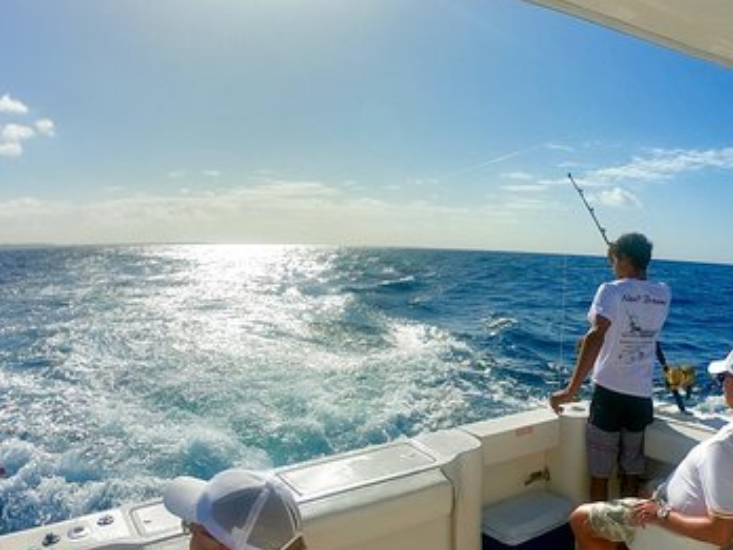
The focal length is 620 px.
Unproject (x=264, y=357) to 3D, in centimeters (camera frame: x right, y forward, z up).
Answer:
(-127, 865, -113)

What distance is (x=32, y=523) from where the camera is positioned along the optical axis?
14.5ft

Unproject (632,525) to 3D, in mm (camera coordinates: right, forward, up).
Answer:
(824, 1748, -780)

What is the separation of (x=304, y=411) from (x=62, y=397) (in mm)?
2550

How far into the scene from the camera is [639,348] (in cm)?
232

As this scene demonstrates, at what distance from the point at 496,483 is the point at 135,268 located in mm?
21912

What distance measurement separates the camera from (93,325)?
35.4 ft

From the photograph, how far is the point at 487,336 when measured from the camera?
9.30 m

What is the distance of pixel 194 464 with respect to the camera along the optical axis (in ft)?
17.6

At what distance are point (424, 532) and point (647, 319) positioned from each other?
1183mm

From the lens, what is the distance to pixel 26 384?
25.0 ft

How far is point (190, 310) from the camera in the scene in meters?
12.0

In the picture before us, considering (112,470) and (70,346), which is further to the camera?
(70,346)

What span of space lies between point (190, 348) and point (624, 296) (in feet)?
24.9

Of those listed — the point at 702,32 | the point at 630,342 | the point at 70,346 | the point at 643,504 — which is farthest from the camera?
the point at 70,346

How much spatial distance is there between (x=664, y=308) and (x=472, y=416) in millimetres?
3771

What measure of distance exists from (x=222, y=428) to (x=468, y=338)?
4294 mm

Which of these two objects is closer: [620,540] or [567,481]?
[620,540]

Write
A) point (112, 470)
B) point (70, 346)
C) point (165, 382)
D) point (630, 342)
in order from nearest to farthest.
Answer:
point (630, 342), point (112, 470), point (165, 382), point (70, 346)

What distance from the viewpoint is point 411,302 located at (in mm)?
13398

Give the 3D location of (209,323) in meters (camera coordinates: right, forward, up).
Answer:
(-2.39, 10.75, -0.85)

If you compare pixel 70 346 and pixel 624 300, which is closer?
pixel 624 300

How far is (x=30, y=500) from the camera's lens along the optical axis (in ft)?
15.7
